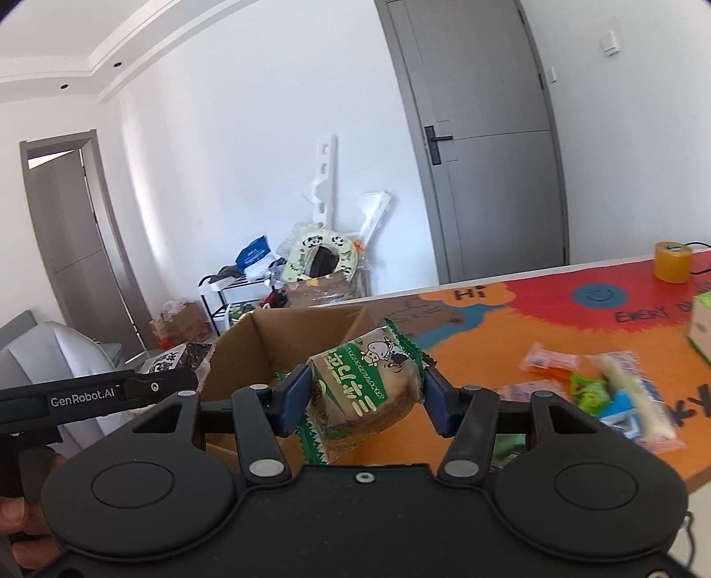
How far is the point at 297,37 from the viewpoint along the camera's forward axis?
1.569 m

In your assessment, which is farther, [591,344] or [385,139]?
[385,139]

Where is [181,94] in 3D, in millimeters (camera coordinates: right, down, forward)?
(-1336, -1446, 1811)

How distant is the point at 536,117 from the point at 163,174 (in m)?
2.607

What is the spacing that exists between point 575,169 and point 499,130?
48.8 centimetres

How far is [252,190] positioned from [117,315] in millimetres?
1652

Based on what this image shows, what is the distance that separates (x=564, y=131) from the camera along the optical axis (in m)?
1.430

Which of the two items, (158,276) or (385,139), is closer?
(385,139)

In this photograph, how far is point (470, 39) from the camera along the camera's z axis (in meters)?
1.427

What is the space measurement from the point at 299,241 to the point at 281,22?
4.829 ft

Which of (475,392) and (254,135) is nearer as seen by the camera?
(475,392)

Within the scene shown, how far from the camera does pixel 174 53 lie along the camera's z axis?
1666mm

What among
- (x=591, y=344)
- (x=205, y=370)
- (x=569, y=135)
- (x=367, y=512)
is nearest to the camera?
(x=367, y=512)

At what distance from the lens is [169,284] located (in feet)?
8.166

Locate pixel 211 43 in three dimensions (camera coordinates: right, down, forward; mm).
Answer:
(-1073, -1737, 1626)

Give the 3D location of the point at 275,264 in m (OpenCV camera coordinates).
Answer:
(-0.528, -0.168, 1.890)

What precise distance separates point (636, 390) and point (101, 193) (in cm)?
310.1

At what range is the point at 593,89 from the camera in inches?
38.22

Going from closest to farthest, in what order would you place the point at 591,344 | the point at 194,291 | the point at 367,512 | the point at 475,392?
the point at 367,512, the point at 475,392, the point at 591,344, the point at 194,291

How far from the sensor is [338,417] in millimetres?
118

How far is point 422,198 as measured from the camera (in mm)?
1870

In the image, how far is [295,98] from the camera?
5.722ft

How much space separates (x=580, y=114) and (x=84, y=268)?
3.525 meters
